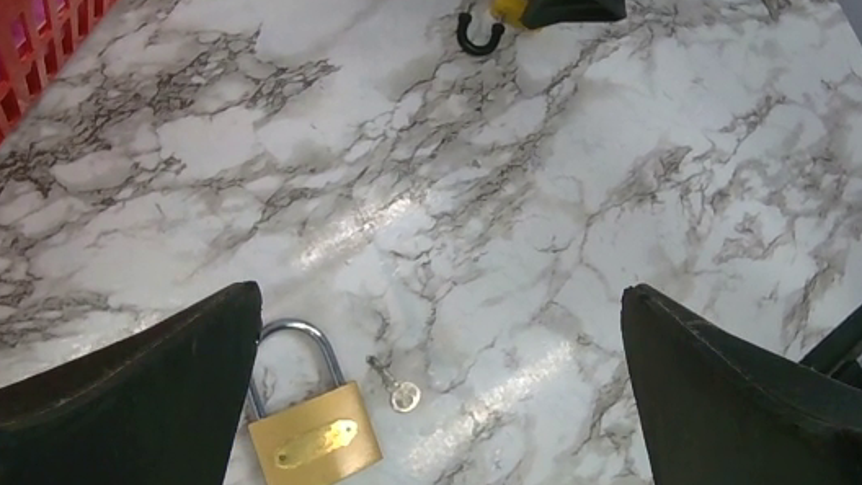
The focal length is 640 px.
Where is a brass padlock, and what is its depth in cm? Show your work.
Pixel: (315, 443)
Opposite edges: (248, 425), (356, 386)
Size in pixels = √((356 - 248)² + (425 - 386)²) = 115 px
Actual size ≈ 6.4 cm
Distance from the camera = focal length · actual size / size in pixels = 640 · 6.4 / 115 = 35.6 cm
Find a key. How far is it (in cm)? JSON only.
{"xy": [405, 394], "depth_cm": 41.0}
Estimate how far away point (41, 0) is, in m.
0.292
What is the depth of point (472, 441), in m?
0.421
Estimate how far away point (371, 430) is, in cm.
38.4
